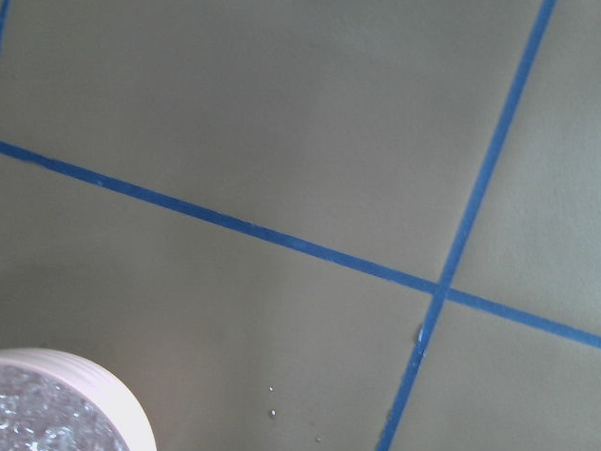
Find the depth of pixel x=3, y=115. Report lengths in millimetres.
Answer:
349 millimetres.
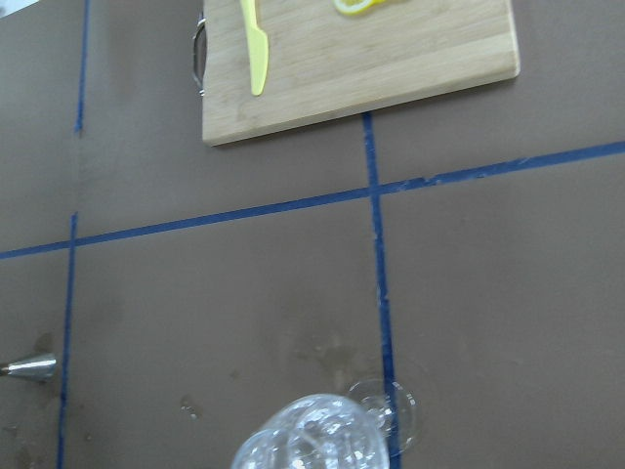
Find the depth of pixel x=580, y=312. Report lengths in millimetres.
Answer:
361 millimetres.
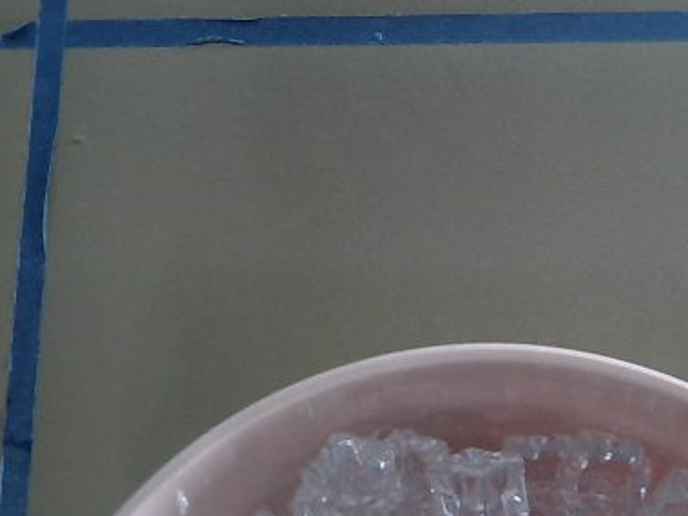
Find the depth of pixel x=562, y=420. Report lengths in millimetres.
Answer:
204 millimetres.
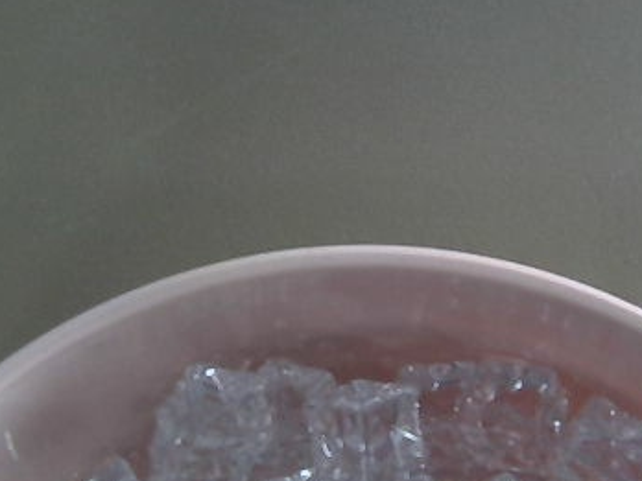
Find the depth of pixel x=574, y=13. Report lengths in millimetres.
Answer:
239 millimetres.
